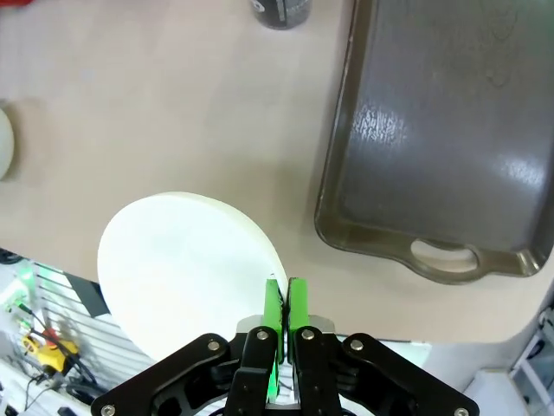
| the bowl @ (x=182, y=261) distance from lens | 16.1 centimetres. |
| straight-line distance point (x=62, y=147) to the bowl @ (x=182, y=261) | 24.7 centimetres. |
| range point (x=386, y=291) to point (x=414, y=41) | 25.4 centimetres. |
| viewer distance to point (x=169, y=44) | 24.9 centimetres. |
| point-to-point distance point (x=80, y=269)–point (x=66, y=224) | 6.0 centimetres. |
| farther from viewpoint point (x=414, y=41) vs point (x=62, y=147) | Point (x=62, y=147). |
